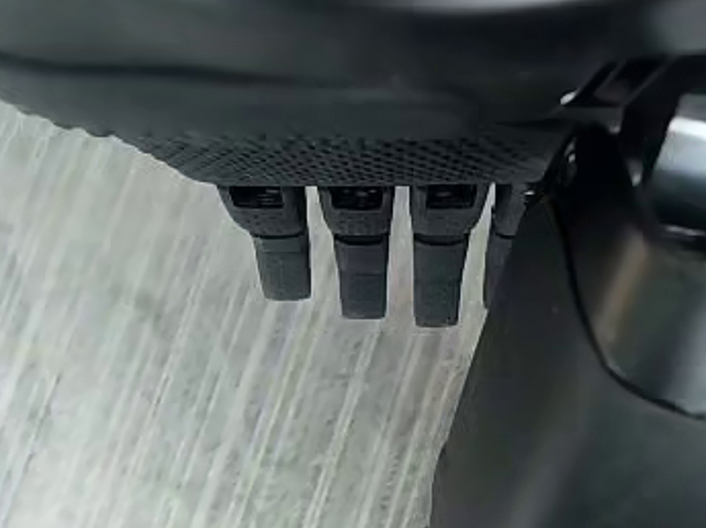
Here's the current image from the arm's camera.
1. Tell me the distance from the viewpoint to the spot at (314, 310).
23.3 inches
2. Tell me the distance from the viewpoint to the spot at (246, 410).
23.0 inches
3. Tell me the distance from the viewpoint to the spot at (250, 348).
23.3 inches
